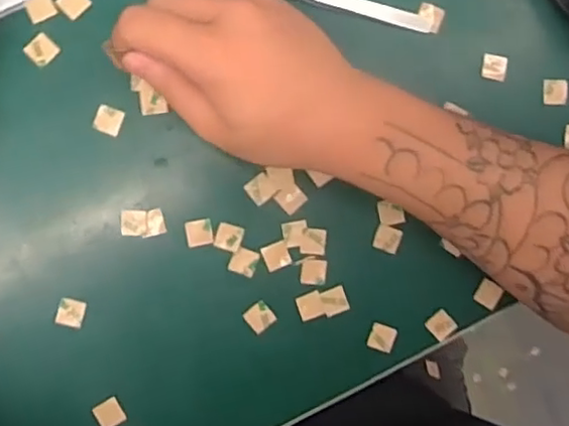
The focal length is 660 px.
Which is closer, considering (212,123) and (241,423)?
(212,123)

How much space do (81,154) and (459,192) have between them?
22.0 centimetres

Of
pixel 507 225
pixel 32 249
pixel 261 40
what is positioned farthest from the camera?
pixel 32 249

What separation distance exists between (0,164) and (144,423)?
0.178 m

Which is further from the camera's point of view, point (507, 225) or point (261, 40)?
point (507, 225)

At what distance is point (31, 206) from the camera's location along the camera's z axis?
39.0 cm

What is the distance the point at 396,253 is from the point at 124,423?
19.8 cm

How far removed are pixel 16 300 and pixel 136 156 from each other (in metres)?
0.112

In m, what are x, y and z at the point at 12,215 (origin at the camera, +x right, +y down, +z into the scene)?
(-0.161, 0.001, 0.389)

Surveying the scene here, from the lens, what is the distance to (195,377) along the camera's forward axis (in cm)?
40.7

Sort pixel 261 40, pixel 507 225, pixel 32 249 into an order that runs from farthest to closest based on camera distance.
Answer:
pixel 32 249 → pixel 507 225 → pixel 261 40

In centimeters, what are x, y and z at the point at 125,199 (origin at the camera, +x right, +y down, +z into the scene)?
(-9.6, -0.8, 39.6)

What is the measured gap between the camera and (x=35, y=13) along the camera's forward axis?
1.249ft

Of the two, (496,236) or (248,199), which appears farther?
(248,199)

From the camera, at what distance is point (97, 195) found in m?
0.394

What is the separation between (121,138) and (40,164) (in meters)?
0.050

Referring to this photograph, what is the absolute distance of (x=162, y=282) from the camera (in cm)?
40.3

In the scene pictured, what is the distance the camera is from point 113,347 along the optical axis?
402mm

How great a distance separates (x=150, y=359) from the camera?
0.404 metres

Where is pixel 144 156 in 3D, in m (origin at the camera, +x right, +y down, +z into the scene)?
(-0.084, -0.034, 0.394)

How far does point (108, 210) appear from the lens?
0.396m

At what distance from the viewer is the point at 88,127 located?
1.278 feet

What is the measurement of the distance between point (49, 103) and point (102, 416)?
19.1 cm
